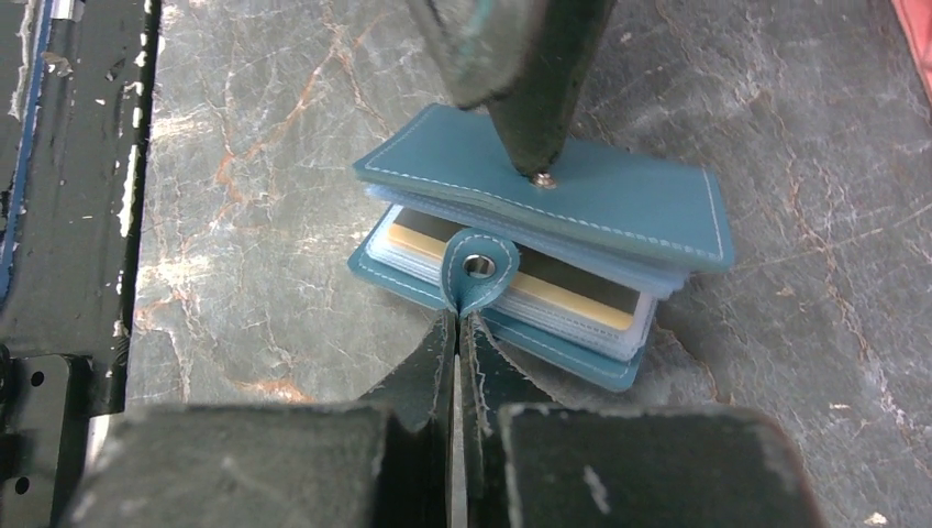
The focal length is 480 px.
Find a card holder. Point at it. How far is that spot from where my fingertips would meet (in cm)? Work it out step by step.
Where the fingertips would meet: at (458, 319), depth ≈ 15.0 cm
Card holder: at (612, 233), depth ≈ 11.8 cm
Ahead = object depth - fingertip depth = 11.8 - 15.0 = -3.2 cm
Right of the fingertips ≈ 3.9 cm
Down from the fingertips ≈ -2.5 cm
Straight-line distance = sqrt(ahead^2 + right^2 + down^2) = sqrt((-3.2)^2 + 3.9^2 + (-2.5)^2) = 5.6 cm
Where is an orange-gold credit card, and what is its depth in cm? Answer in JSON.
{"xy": [564, 286], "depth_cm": 14.6}
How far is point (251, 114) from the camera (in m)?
0.220
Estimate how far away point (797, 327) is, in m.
0.161
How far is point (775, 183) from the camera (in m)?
0.174
